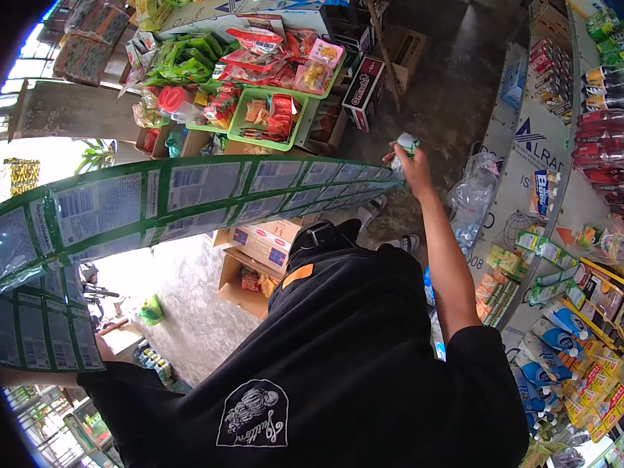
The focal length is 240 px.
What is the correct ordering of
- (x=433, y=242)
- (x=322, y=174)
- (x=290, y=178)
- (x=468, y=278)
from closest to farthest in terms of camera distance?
1. (x=290, y=178)
2. (x=322, y=174)
3. (x=468, y=278)
4. (x=433, y=242)

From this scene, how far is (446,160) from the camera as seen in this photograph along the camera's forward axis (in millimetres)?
1256

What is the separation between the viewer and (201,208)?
190 millimetres

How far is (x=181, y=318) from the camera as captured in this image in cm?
216.3

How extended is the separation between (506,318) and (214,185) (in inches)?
25.37

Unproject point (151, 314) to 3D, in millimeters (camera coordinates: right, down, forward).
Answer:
(-1789, 850, 2089)

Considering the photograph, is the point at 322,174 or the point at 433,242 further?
the point at 433,242

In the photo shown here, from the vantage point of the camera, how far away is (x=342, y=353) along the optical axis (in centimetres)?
26.6

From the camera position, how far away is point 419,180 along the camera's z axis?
45.2 cm

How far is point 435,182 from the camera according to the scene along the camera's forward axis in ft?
4.215

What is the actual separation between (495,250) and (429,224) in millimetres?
554

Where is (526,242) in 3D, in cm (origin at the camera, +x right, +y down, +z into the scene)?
(53.3, 1.9, 42.3)

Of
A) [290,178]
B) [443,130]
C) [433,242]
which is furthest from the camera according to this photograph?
[443,130]

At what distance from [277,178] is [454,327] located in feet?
1.159

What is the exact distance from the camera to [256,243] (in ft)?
4.397

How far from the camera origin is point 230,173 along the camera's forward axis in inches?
7.52

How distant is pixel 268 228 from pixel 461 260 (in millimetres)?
1057

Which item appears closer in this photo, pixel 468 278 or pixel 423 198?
pixel 468 278

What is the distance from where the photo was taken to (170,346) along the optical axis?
2.239 metres

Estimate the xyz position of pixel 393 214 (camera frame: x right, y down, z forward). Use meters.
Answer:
(0.494, -0.119, 1.409)

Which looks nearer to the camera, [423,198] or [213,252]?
[423,198]

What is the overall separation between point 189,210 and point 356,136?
1366mm

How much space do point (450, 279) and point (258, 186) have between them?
372 mm
